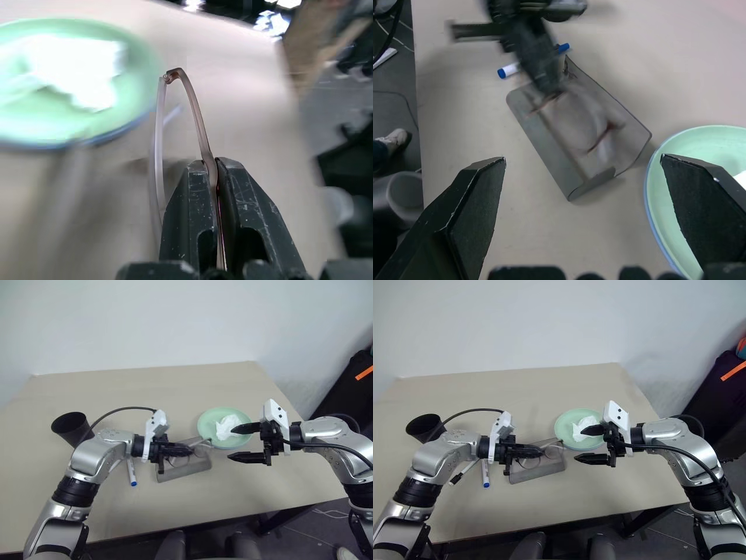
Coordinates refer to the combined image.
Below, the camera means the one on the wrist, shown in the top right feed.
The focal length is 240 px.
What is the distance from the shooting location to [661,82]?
34.6 centimetres

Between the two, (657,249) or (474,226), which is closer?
(474,226)

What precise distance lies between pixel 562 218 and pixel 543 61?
15.1 cm

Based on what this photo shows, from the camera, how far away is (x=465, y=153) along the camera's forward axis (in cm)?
27.6

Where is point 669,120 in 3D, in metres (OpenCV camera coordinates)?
(0.142, -0.025, 0.305)

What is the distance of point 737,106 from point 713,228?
326mm

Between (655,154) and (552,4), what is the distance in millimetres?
177

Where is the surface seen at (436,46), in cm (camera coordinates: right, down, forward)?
(-21.7, -16.4, 40.7)

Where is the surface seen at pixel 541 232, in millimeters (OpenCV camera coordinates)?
(-17, 87, 221)

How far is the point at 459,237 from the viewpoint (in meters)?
0.061

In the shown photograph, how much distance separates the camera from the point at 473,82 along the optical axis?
0.352 metres

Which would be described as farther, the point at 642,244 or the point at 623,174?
the point at 623,174

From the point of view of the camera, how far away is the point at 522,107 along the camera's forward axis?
0.288 meters

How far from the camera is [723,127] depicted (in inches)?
10.72

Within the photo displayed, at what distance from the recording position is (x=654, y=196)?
0.750 feet

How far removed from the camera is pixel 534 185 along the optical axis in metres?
0.248

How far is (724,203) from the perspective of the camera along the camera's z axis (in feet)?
0.217

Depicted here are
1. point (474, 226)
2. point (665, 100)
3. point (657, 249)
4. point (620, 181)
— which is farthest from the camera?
point (665, 100)

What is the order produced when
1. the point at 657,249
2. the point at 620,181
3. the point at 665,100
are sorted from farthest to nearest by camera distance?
the point at 665,100 > the point at 620,181 > the point at 657,249

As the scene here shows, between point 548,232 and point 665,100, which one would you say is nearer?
point 548,232

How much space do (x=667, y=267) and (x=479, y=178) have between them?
200 millimetres

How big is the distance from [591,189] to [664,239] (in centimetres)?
7.9

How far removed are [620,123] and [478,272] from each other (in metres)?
0.229
